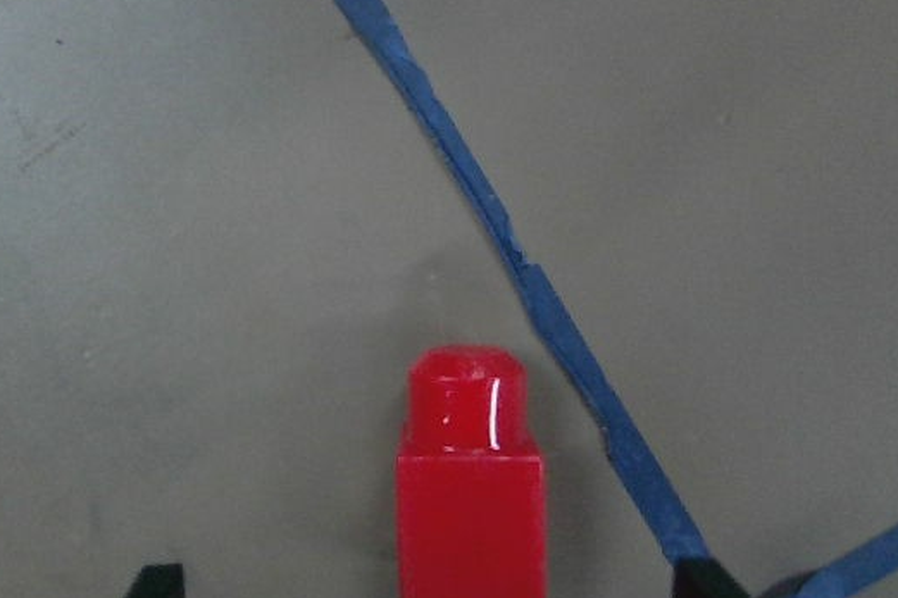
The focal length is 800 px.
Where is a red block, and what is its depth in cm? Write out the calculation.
Position in the image: (471, 505)
Edges: (395, 485), (545, 485)
Size in pixels = 545 - 395 = 150 px
Real size ≈ 3.1 cm
Depth = focal length * real size / size in pixels = 800 * 3.1 / 150 = 16.5 cm
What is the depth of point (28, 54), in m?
0.20
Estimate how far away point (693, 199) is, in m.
0.19
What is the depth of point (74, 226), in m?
0.20
